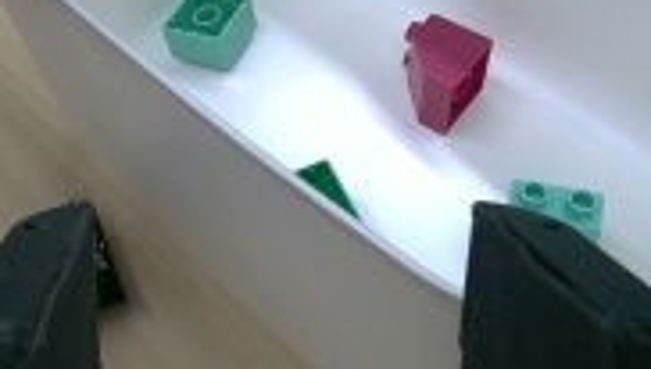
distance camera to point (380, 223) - 32.3 centimetres.
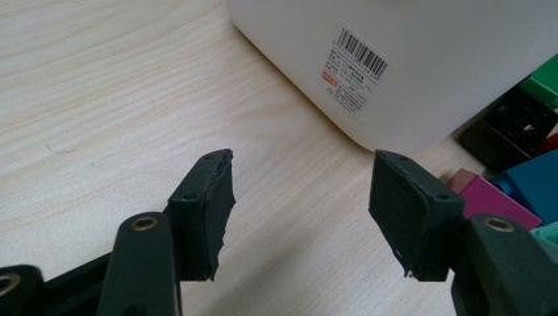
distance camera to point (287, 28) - 14.5 centimetres.
